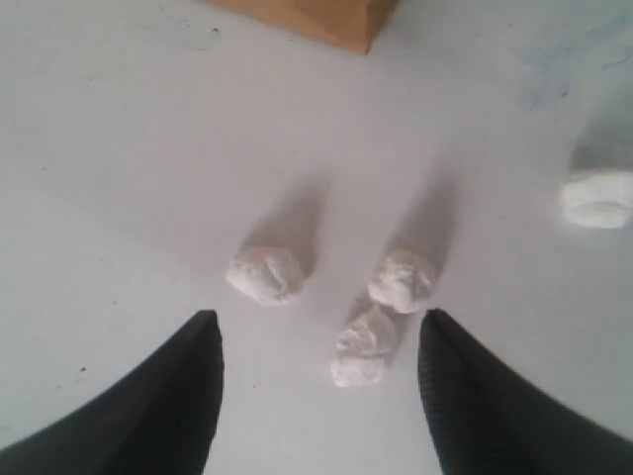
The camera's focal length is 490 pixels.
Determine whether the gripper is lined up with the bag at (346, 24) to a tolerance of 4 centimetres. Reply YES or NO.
NO
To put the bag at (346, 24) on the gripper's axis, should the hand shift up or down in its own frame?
up
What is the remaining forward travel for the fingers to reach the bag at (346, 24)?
7.5 centimetres
